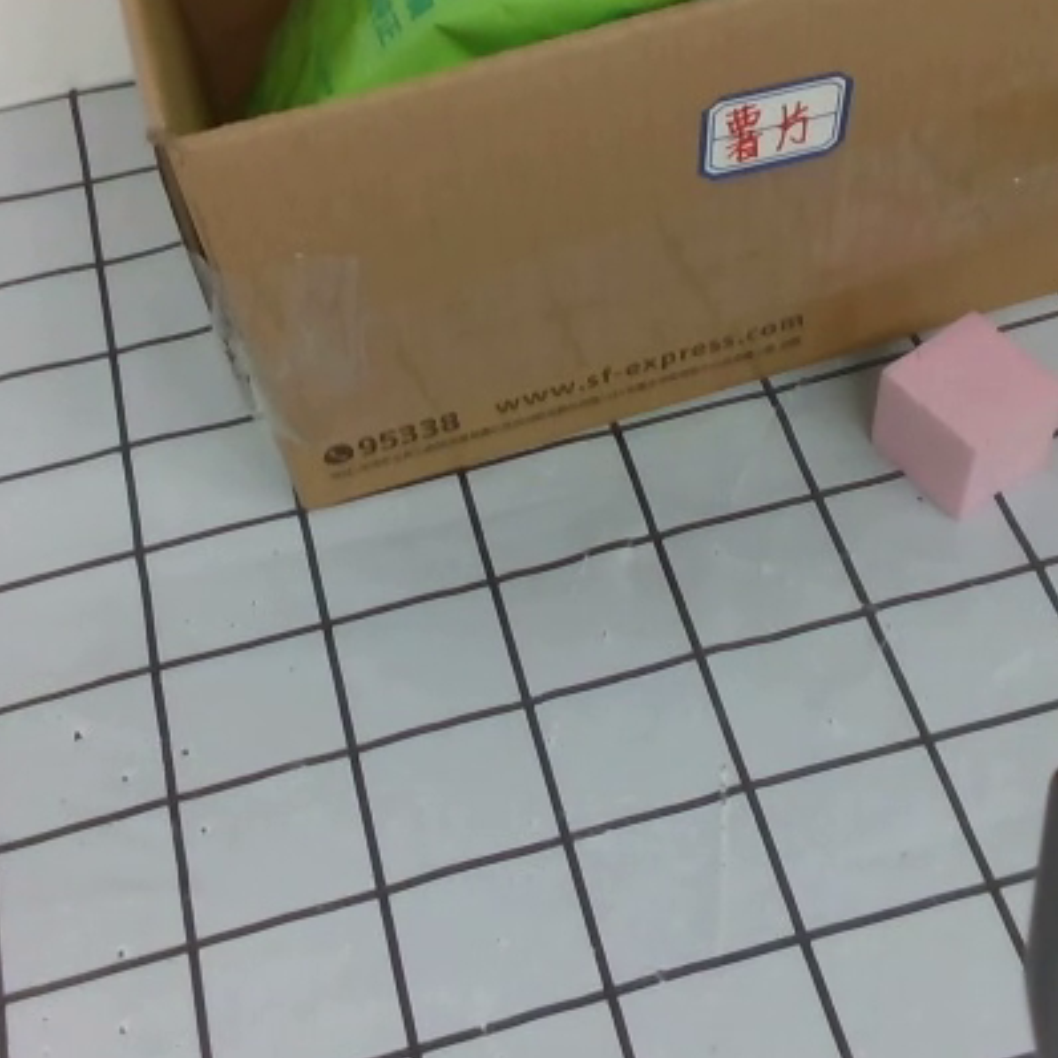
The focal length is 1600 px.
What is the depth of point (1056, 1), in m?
0.383
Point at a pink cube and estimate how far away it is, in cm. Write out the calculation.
Location: (968, 413)
Opposite edges: (907, 354), (1027, 474)
Apparent span = sqrt((1027 - 907)^2 + (474 - 354)^2) = 170 px
Actual span ≈ 4.9 cm
Depth = focal length * actual span / apparent span = 1600 * 4.9 / 170 = 46.1 cm
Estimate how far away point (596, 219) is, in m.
0.395
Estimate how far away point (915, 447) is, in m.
0.448
